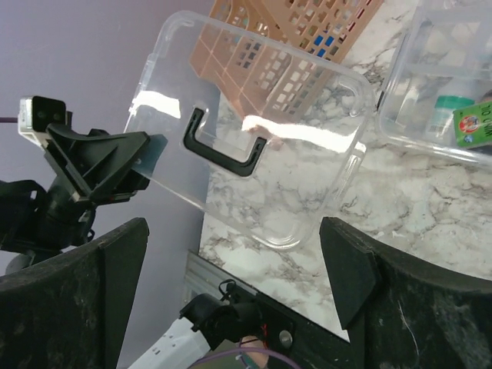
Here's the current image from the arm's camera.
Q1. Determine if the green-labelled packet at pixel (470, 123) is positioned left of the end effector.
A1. nope

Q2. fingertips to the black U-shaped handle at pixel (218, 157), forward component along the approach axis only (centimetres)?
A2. 11.8 cm

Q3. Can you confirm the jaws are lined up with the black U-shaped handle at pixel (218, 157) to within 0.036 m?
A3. nope

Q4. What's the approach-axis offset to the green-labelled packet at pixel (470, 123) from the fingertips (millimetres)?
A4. 115 mm

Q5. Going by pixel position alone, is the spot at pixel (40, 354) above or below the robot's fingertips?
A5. below

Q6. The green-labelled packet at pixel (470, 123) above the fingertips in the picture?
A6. yep

